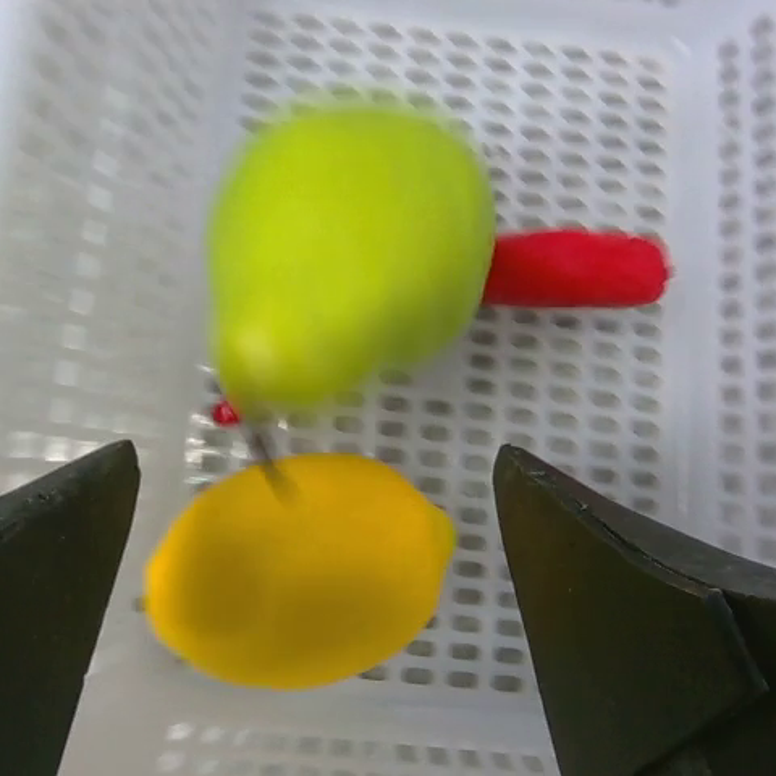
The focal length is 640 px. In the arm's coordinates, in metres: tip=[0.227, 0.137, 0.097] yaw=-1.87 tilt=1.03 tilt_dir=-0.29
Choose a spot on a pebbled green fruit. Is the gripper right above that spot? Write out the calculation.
Pebbled green fruit: pixel (353, 227)
Where the gripper would land: (325, 471)
Gap right in the picture: about 0.010 m
Gap up in the picture: about 0.061 m
Picture right, in the arm's axes = (cos(yaw), sin(yaw)) = (cos(-1.87), sin(-1.87)) = (-0.295, -0.956)
Picture up, in the arm's axes = (-sin(yaw), cos(yaw)) = (0.956, -0.295)
Move = gap right * picture right + gap up * picture up = 0.010 * (-0.295, -0.956) + 0.061 * (0.956, -0.295) = (0.055, -0.028) m
Goal = tip + move = (0.227, 0.137) + (0.055, -0.028) = (0.282, 0.109) m
Length of the move = sqrt(0.055^2 + (-0.028)^2) = 0.062 m
Lined up (within 0.02 m)? 0.062 >= 0.02, so no
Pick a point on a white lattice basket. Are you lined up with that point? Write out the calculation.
White lattice basket: pixel (5, 219)
Where the gripper would land: (325, 471)
Gap right in the picture: about -0.072 m
Gap up in the picture: about 0.055 m
Picture right, in the arm's axes = (cos(yaw), sin(yaw)) = (cos(-1.87), sin(-1.87)) = (-0.295, -0.956)
Picture up, in the arm's axes = (-sin(yaw), cos(yaw)) = (0.956, -0.295)
Move = gap right * picture right + gap up * picture up = -0.072 * (-0.295, -0.956) + 0.055 * (0.956, -0.295) = (0.074, 0.053) m
Goal = tip + move = (0.227, 0.137) + (0.074, 0.053) = (0.301, 0.190) m
Length of the move = sqrt(0.074^2 + 0.053^2) = 0.091 m
Lined up (within 0.02 m)? 0.091 >= 0.02, so no
